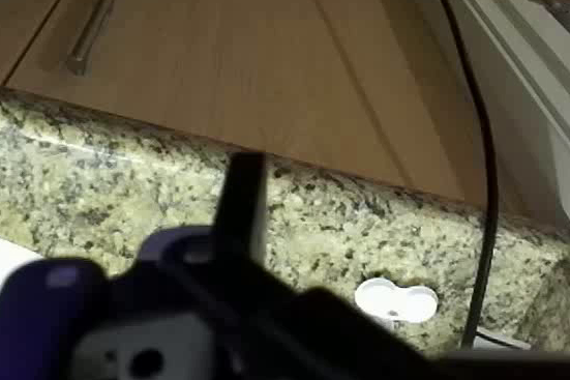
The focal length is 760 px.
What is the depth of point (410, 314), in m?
0.578
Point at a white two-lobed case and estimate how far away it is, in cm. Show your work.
Position in the image: (396, 301)
Edge pixels: (353, 296), (436, 313)
Size in pixels = √((436 - 353)² + (313 - 296)²) = 85 px
Real size ≈ 6.6 cm
Distance = focal length × real size / size in pixels = 760 × 6.6 / 85 = 59.0 cm
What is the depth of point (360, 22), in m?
0.953
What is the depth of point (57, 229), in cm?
52.7
